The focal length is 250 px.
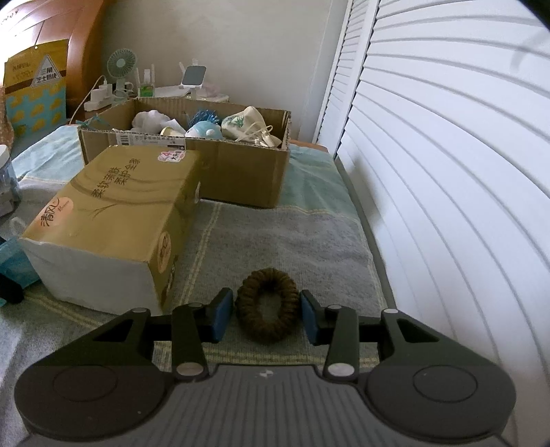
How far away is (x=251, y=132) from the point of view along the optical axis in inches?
11.31

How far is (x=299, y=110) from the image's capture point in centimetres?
87.5

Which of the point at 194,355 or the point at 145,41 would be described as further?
the point at 145,41

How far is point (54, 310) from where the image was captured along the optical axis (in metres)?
0.129

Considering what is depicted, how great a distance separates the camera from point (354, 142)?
37.2 centimetres

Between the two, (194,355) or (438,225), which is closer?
(194,355)

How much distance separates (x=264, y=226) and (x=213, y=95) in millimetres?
731

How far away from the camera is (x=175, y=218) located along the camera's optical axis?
15.1 cm

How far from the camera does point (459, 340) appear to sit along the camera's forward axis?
115mm

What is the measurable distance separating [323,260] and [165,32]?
1003 millimetres

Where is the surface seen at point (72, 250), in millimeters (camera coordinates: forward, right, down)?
(105, -101, 8)

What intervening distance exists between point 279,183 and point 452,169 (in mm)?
151

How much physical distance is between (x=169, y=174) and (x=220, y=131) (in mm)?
146

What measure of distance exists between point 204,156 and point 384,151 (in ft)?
0.662

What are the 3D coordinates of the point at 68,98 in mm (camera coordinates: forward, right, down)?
(615, -712, -495)

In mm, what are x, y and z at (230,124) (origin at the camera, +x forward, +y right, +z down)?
(289, -43, -136)

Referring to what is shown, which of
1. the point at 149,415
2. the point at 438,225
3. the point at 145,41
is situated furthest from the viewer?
the point at 145,41

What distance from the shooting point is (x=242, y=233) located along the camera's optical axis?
0.219m

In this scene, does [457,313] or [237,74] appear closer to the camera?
[457,313]

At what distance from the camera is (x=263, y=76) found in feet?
2.624

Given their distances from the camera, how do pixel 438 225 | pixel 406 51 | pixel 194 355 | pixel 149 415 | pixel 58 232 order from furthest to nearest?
pixel 406 51
pixel 438 225
pixel 58 232
pixel 194 355
pixel 149 415

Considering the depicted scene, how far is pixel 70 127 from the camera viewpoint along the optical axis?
1.245 feet

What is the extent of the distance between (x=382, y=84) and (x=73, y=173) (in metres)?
0.431
